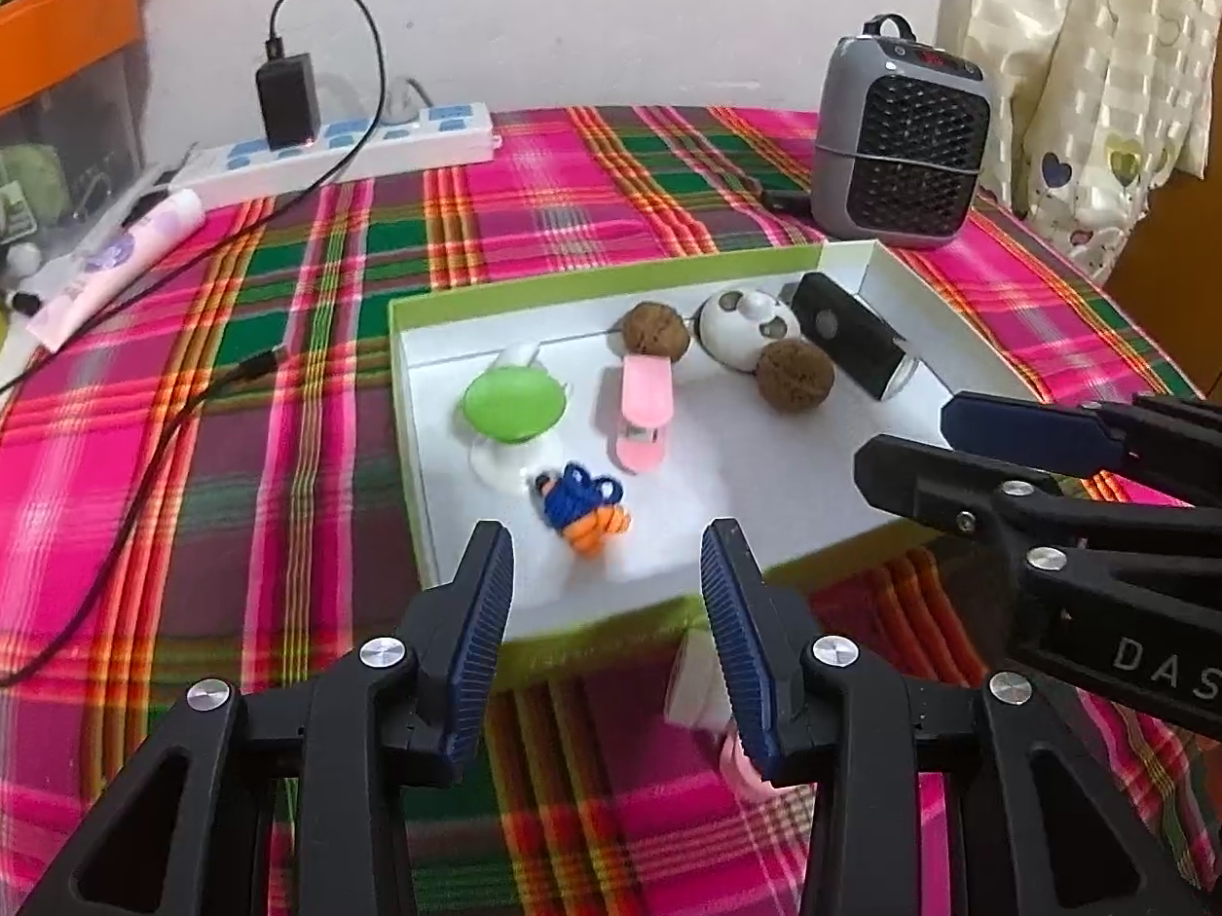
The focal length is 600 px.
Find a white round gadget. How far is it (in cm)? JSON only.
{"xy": [748, 327], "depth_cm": 24.8}
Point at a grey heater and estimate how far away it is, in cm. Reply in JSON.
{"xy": [903, 140], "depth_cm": 29.4}
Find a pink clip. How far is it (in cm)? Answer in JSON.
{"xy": [645, 409], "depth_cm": 20.1}
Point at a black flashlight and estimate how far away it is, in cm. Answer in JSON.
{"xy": [850, 335], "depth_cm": 24.7}
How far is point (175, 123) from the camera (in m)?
0.440
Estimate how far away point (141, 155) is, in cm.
44.3
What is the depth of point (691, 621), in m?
0.151
